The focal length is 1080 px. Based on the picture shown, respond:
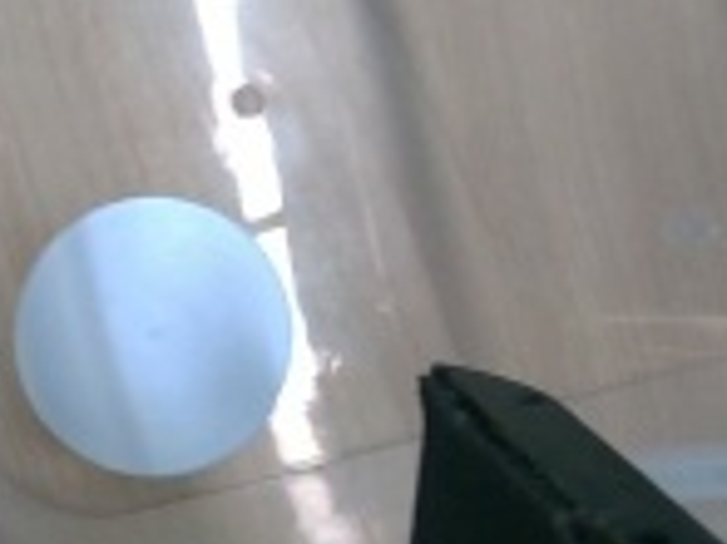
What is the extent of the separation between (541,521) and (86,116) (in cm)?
14.7

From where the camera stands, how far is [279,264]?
0.212 m

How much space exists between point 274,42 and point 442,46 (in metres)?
0.033

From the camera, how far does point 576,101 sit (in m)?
0.230

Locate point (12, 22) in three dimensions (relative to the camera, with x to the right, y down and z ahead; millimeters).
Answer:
(-67, -48, 202)

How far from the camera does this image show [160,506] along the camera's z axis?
0.206 meters

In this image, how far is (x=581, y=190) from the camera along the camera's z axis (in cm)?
22.9

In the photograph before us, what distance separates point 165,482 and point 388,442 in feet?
0.146

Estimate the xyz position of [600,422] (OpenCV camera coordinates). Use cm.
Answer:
(4.6, 3.1, 22.8)

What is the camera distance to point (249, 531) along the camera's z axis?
21.1cm

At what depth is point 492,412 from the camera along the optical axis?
0.313ft

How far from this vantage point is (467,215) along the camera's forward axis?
22.3 centimetres

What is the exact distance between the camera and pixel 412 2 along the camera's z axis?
8.76 inches

